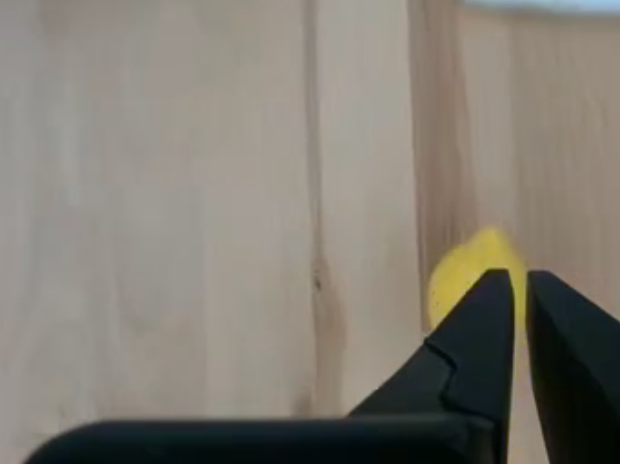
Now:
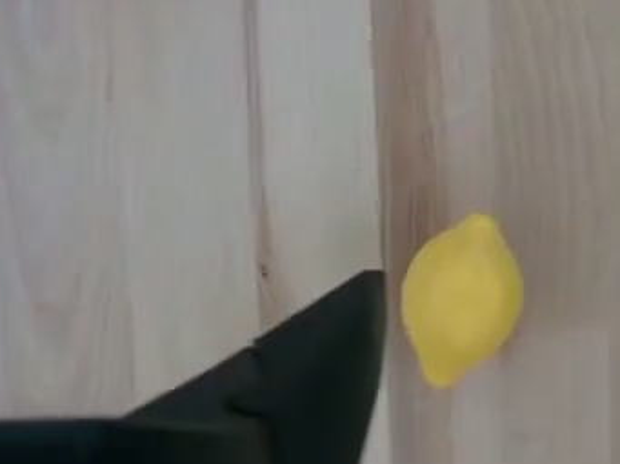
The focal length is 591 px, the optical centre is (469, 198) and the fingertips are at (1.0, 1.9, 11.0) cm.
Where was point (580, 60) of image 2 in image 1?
[586, 103]
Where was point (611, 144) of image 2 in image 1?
[615, 173]
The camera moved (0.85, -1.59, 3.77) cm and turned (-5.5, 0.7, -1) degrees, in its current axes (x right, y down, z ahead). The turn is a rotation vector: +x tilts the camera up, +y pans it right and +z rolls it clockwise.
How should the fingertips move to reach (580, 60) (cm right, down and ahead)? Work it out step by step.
Same point in image 1: (586, 103)
Lens distortion: small, but the shift is too small to rely on once the turn is undone
Estimated depth ≈ 23.9 cm
Right of the camera = (x − centre x) × depth / focal length = (580 − 469) × 23.9 / 591 = 4.5 cm
Down from the camera = (y − centre y) × depth / focal length = (60 − 198) × 23.9 / 591 = -5.6 cm
From the fingertips = (right, down, depth) − fingertips = (4.5, -5.6, 23.9) − (1.0, 1.9, 11.0) = (3.5, -7.5, 12.9) cm
Between the fingers? no
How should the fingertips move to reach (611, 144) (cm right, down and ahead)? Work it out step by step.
Same point in image 1: (615, 173)
Lens distortion: small
With the camera's turn undone = (615, 173) rotated by (5.5, -0.7, 1) degrees = (609, 118)
Disparity in y = 118 − 144 = -26 px
Pixels from centre = 118 − 198 = -80 px
Depth = (focal length × move down − pixels from centre × move ahead) / disparity = (591 × (-1.59) − (-80) × 3.77) / (-26) = (-939.69 − (-301.6)) / (-26) = -638.09 / (-26) = 24.5 cm
Right of the camera = (x − centre x) × depth / focal length = (611 − 469) × 24.5 / 591 = 5.9 cm
Down from the camera = (y − centre y) × depth / focal length = (144 − 198) × 24.5 / 591 = -2.2 cm
From the fingertips = (right, down, depth) − fingertips = (5.9, -2.2, 24.5) − (1.0, 1.9, 11.0) = (4.9, -4.1, 13.5) cm
Between the fingers? no
